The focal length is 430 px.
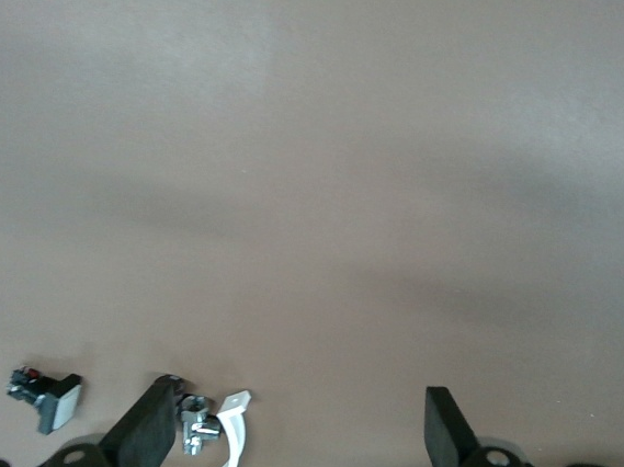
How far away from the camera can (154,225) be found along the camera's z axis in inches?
14.37

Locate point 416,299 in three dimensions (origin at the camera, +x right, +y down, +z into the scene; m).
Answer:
(0.090, 0.058, 0.364)

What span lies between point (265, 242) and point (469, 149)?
0.18 m

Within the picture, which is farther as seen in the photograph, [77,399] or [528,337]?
[77,399]

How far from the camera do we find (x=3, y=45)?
0.33m

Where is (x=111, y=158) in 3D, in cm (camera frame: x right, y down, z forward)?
(-16.3, -6.1, 35.2)

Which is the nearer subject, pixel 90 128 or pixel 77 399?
pixel 90 128

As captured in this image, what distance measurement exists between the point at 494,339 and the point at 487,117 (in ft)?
0.62

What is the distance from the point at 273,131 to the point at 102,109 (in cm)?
13.6

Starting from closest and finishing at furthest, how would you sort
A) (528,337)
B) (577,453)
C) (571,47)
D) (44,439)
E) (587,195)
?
(571,47) → (587,195) → (528,337) → (577,453) → (44,439)

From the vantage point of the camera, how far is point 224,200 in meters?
0.35

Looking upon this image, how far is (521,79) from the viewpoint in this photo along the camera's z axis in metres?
0.31

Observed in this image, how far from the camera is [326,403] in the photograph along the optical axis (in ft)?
1.32

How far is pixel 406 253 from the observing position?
0.35 metres

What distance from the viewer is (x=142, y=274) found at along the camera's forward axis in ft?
1.24

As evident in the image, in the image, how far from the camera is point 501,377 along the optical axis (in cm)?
37.9

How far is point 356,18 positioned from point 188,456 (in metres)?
0.44

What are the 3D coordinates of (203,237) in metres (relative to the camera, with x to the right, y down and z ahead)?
(-0.092, 0.003, 0.364)

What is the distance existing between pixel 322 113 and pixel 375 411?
0.28 metres

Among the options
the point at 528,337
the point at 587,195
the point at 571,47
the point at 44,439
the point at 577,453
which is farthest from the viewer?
the point at 44,439

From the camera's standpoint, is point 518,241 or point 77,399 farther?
point 77,399

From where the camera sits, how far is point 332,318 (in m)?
0.38

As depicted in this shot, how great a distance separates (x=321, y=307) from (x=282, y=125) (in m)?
0.16
